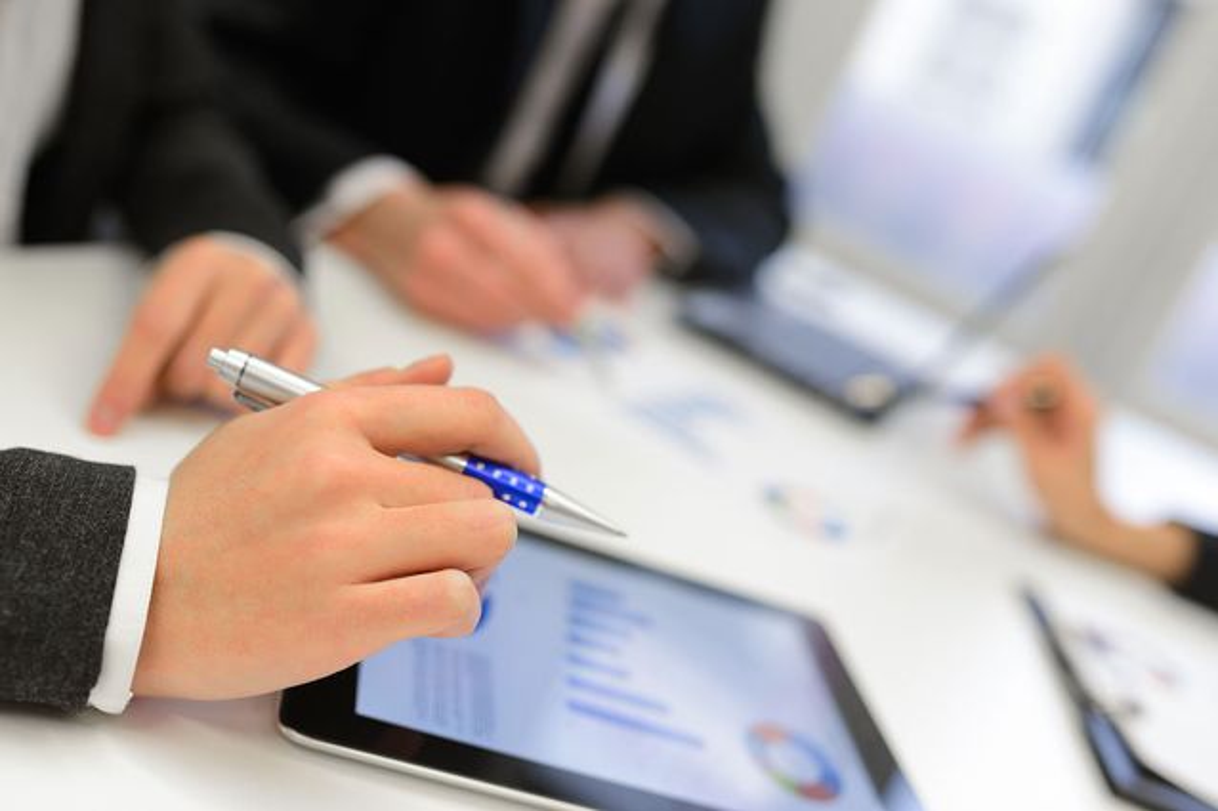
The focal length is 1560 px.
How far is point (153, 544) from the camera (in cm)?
50.5
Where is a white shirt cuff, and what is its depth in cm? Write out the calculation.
Position in the image: (130, 596)
Opposite edges: (109, 710), (153, 479)
Size in the image = √((153 - 109)² + (710 - 479)²) = 235 px
Actual size ≈ 7.5 cm
Depth = focal length × actual size / size in the image = 1560 × 7.5 / 235 = 49.8 cm
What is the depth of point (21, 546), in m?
0.495
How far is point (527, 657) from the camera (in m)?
0.590
